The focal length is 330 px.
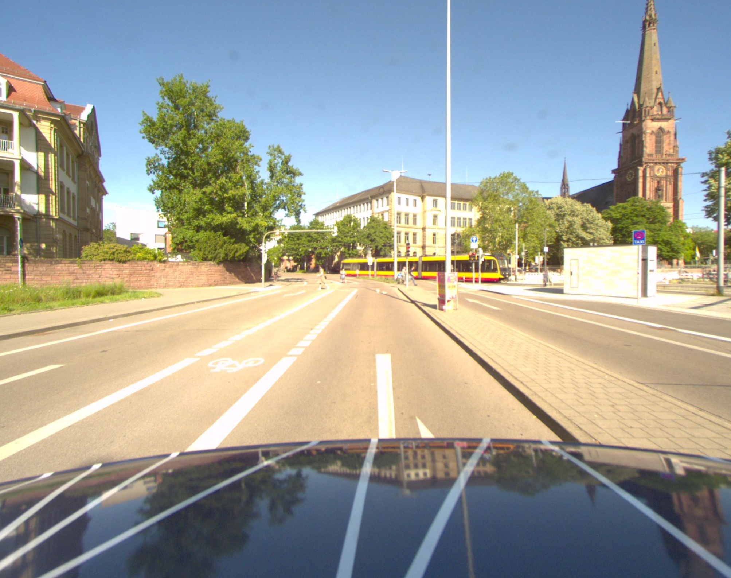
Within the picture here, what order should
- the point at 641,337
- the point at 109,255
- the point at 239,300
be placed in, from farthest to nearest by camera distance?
the point at 109,255 > the point at 239,300 > the point at 641,337

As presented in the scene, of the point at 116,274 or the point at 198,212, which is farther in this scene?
the point at 198,212

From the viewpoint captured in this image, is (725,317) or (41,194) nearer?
(725,317)

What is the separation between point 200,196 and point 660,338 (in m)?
32.7

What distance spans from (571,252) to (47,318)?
2469cm

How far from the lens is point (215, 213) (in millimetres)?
37092

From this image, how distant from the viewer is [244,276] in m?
35.7

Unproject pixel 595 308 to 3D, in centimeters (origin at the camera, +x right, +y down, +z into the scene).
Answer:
(971, 79, 1371)

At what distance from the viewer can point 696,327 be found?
367 inches

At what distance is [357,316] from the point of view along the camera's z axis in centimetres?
1196

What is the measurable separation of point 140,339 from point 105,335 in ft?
5.33

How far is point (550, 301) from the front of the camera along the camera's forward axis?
16.9m

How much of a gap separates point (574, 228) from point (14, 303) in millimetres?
74406

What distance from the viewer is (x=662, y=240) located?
71.4 m

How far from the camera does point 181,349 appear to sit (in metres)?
7.70

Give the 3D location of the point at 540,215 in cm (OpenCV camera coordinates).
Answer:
(3248, -1368, 5978)

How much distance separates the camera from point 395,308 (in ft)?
45.6

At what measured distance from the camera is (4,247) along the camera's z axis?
29428 mm

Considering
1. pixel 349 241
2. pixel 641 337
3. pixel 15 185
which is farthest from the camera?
pixel 349 241

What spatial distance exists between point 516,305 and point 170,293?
70.4 ft

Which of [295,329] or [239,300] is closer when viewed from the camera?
[295,329]

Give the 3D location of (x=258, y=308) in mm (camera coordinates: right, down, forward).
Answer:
(-4788, 864, 15181)

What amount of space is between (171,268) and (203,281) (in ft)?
10.5
